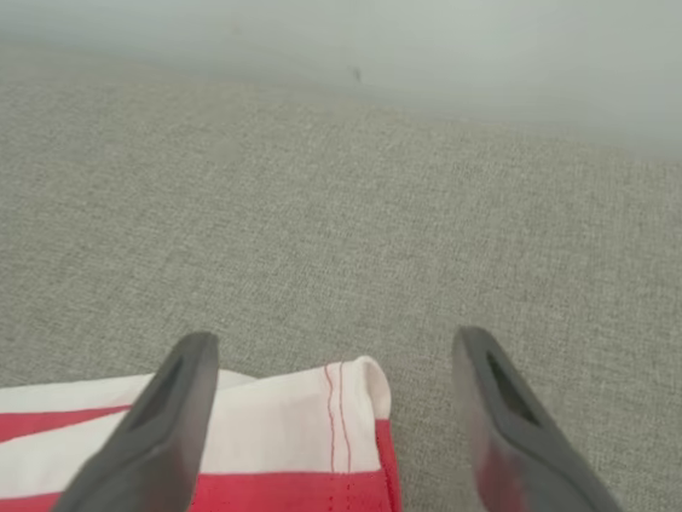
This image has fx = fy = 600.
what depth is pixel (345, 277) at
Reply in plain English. About 22.2 cm.
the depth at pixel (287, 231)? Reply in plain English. I'd say 24.1 cm.
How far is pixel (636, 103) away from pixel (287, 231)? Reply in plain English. About 26.9 cm.
